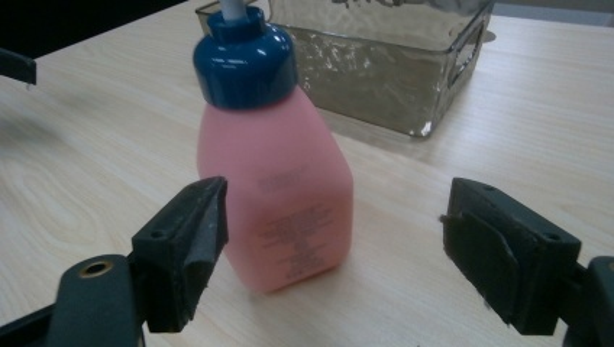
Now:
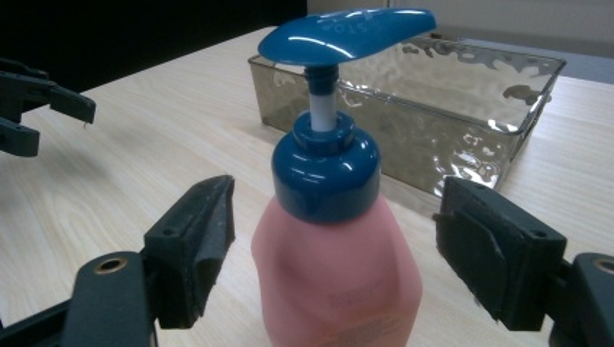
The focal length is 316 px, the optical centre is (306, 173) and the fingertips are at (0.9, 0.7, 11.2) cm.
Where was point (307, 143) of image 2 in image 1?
[221, 32]
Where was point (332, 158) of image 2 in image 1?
[246, 44]
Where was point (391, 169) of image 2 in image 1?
[342, 108]
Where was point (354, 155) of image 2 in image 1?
[266, 42]
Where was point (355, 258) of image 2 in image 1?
[280, 143]
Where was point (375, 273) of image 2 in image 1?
[300, 160]
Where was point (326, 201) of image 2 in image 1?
[243, 86]
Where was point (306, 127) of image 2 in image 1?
[219, 19]
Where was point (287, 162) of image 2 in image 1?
[208, 55]
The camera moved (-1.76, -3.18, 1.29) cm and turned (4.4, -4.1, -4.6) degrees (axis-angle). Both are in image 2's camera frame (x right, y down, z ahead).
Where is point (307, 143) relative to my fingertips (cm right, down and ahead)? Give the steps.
Match in image 1: (221, 32)
Lens distortion: small
Without the rotation = (221, 32) rotated by (-4.4, 4.1, 4.6) degrees = (257, 57)
Disparity in y = 57 − 143 = -86 px
Pixels from centre = 57 − 173 = -116 px
Depth = (focal length × move down − pixels from centre × move ahead) ÷ disparity = (316 × (-3.18) − (-116) × 1.29) ÷ (-86) = (-1004.88 − (-149.64)) ÷ (-86) = -855.24 ÷ (-86) = 9.9 cm
Right of the camera = (x − centre x) × depth ÷ focal length = (307 − 306) × 9.9 ÷ 316 = 0.0 cm
Down from the camera = (y − centre y) × depth ÷ focal length = (143 − 173) × 9.9 ÷ 316 = -0.9 cm
Offset = (right, down, depth) − fingertips = (0.0, -0.9, 9.9) − (0.9, 0.7, 11.2) = (-0.9, -1.6, -1.3) cm
If I closed now, would that point be between the fingertips? no
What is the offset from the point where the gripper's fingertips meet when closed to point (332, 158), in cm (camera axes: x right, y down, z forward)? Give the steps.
Match in image 1: (246, 44)
Lens distortion: small
Without the rotation = (246, 44) rotated by (-4.4, 4.1, 4.6) degrees = (280, 69)
Disparity in y = 69 − 158 = -89 px
Pixels from centre = 69 − 173 = -104 px
Depth = (focal length × move down − pixels from centre × move ahead) ÷ disparity = (316 × (-3.18) − (-104) × 1.29) ÷ (-89) = (-1004.88 − (-134.16)) ÷ (-89) = -870.72 ÷ (-89) = 9.8 cm
Right of the camera = (x − centre x) × depth ÷ focal length = (332 − 306) × 9.8 ÷ 316 = 0.8 cm
Down from the camera = (y − centre y) × depth ÷ focal length = (158 − 173) × 9.8 ÷ 316 = -0.5 cm
Offset = (right, down, depth) − fingertips = (0.8, -0.5, 9.8) − (0.9, 0.7, 11.2) = (-0.1, -1.2, -1.4) cm
If I closed now, would that point be between the fingertips? maybe
